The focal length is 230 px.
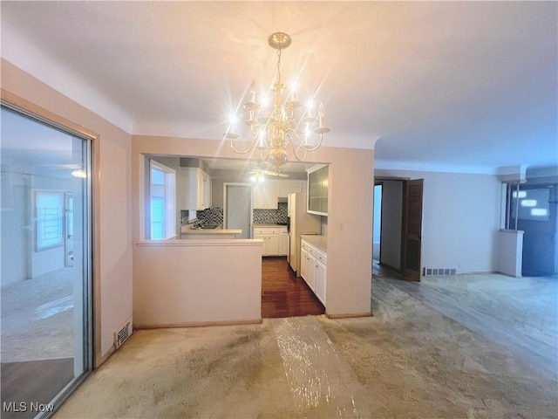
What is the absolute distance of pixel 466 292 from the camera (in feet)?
13.2

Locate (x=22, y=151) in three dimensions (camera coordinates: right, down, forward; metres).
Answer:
(-1.68, -0.38, 1.53)

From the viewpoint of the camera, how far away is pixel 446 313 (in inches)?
127

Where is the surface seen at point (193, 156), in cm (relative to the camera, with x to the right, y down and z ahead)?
(-102, -64, 282)

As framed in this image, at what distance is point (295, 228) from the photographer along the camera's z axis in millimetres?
4902

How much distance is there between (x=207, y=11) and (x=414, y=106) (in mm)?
1921

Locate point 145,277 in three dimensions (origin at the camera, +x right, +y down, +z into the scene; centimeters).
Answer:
(-157, 79, 274)

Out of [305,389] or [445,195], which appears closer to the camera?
[305,389]

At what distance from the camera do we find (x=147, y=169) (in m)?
2.96

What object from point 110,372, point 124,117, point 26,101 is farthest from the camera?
point 124,117

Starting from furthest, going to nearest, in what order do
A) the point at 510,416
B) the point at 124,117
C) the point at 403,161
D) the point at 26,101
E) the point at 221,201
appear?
the point at 221,201 → the point at 403,161 → the point at 124,117 → the point at 510,416 → the point at 26,101

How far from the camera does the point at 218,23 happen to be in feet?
3.86

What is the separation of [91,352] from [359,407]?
2.25 metres

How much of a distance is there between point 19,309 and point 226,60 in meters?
2.35

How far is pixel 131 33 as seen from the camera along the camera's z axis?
1.26 metres

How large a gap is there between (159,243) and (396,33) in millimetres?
2854

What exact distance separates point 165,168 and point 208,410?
121 inches

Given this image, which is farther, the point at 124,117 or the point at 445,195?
the point at 445,195

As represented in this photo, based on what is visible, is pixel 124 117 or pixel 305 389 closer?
pixel 305 389

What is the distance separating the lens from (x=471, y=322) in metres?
2.99

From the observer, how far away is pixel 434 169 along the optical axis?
4996mm

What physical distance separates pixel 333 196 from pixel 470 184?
4123 mm

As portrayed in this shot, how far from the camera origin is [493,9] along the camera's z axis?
41.9 inches
